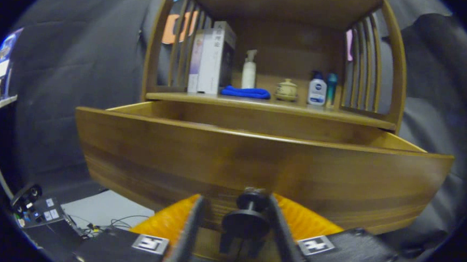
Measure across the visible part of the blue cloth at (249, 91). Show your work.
Actual size ~ 14.2 cm
Endpoints: (222, 89), (270, 94)
Apparent size = sqrt((270 - 222)**2 + (94 - 89)**2) = 48 px
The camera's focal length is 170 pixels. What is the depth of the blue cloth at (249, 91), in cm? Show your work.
Distance = focal length * actual size / apparent size = 170 * 14.2 / 48 = 50.3 cm
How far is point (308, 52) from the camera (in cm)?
56.6
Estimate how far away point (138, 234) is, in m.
0.06
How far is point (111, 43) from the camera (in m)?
0.81
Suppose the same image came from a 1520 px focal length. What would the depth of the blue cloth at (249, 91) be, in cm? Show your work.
Distance = focal length * actual size / apparent size = 1520 * 14.2 / 48 = 449.7 cm
